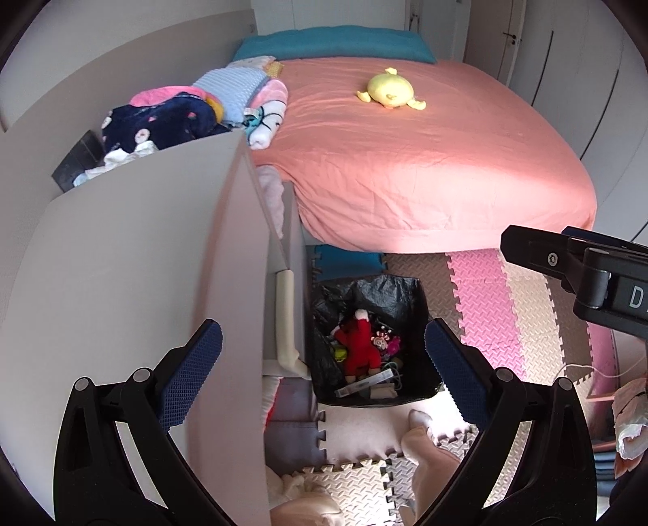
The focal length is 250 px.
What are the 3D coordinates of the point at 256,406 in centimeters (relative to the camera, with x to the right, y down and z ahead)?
(-7.6, 16.2, 23.3)

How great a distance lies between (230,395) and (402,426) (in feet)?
2.456

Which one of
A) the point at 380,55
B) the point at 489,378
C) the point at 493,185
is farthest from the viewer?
the point at 380,55

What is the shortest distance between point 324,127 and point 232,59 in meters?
1.185

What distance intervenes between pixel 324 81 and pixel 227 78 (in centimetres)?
48.8

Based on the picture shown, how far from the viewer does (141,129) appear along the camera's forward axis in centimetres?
36.6

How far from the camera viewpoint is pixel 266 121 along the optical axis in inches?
25.92

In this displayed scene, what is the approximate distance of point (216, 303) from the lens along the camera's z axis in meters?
0.174

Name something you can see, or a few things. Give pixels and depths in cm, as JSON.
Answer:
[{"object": "foam puzzle mat", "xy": [486, 308], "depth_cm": 84.5}, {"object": "bed", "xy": [425, 162], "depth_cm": 64.8}, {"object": "yellow plush", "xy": [391, 91], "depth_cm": 74.4}, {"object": "red plush toy", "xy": [361, 344], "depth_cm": 74.0}, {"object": "trash bin", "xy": [417, 391], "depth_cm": 59.7}, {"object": "grey cabinet", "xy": [134, 259], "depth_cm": 16.6}]

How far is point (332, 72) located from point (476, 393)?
1.426m

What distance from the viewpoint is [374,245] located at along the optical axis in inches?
34.78

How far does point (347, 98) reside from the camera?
846 millimetres

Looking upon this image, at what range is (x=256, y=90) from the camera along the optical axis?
2.365 ft

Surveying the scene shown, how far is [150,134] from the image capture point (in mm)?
369

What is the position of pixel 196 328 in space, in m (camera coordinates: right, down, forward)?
(-0.082, 0.044, 0.140)

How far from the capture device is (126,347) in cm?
12.8

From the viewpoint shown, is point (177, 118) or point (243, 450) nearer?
point (243, 450)

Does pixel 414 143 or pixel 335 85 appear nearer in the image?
pixel 414 143
